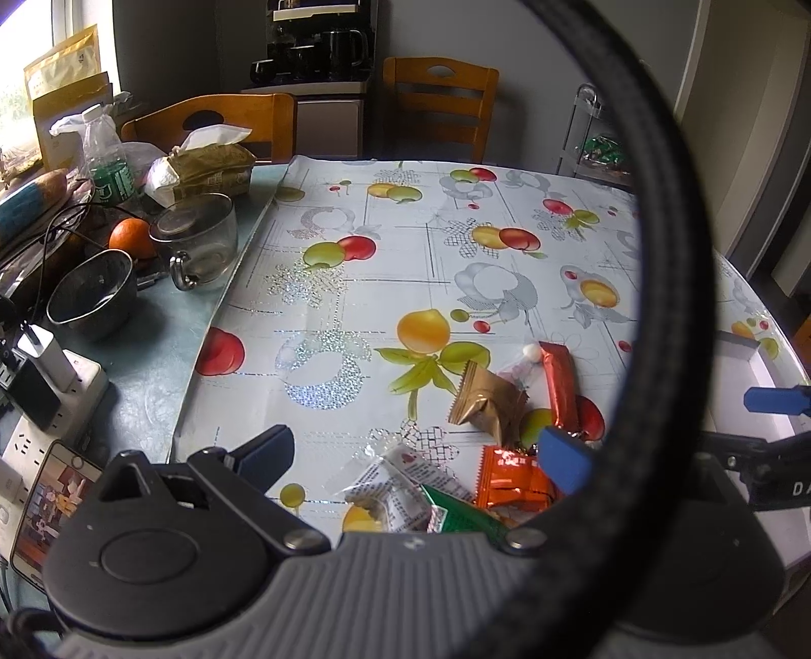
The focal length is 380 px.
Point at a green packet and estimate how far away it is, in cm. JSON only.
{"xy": [451, 515], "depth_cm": 18.4}
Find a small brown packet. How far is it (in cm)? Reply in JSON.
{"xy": [488, 401], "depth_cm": 28.6}
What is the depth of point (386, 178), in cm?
60.9
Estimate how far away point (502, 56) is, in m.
1.120
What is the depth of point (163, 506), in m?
0.061
